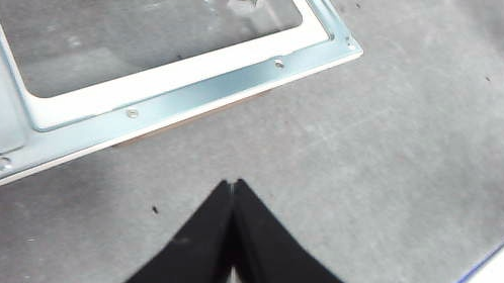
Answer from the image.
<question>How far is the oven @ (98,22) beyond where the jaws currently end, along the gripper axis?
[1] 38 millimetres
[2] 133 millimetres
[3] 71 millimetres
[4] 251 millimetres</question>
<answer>[4] 251 millimetres</answer>
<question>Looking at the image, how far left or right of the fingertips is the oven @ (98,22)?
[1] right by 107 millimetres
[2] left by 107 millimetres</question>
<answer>[2] left by 107 millimetres</answer>
